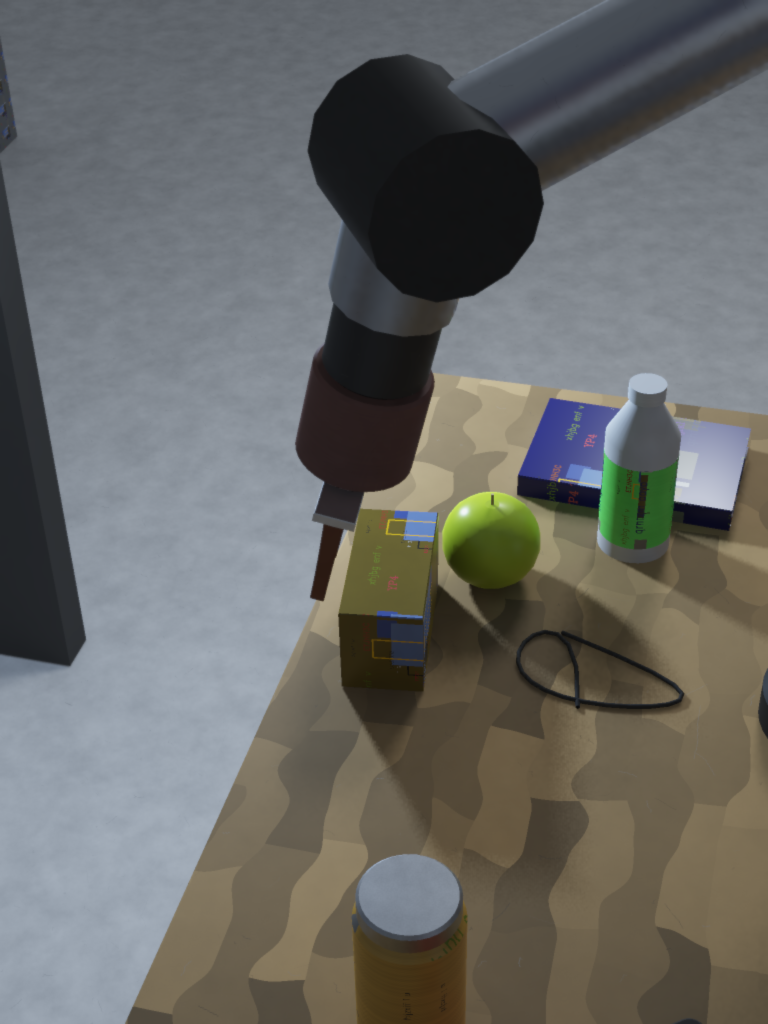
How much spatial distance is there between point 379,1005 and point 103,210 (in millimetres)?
3249

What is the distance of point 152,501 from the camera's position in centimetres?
298.6

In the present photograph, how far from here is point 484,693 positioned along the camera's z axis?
1222 mm

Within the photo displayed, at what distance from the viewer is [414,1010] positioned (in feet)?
3.001

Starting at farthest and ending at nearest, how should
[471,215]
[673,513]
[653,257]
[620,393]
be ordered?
1. [653,257]
2. [620,393]
3. [673,513]
4. [471,215]

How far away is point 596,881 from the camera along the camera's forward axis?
1.078 meters

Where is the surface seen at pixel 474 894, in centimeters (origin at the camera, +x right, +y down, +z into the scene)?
(6.1, 25.6, 107.1)

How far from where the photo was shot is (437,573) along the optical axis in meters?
1.310

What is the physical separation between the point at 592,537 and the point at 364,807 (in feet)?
1.174

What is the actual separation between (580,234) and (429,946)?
10.045 ft

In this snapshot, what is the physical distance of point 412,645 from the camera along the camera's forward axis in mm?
1196

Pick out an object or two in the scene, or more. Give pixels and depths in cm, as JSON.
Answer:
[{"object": "bottle", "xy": [639, 475], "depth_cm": 128.6}]

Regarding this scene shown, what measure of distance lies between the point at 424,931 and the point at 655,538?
0.534 metres

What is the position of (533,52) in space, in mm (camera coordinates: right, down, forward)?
(70, -214, 744)

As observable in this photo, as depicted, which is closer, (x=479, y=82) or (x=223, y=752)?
(x=479, y=82)

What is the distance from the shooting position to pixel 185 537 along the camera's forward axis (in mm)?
2898

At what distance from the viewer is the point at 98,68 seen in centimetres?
463.8
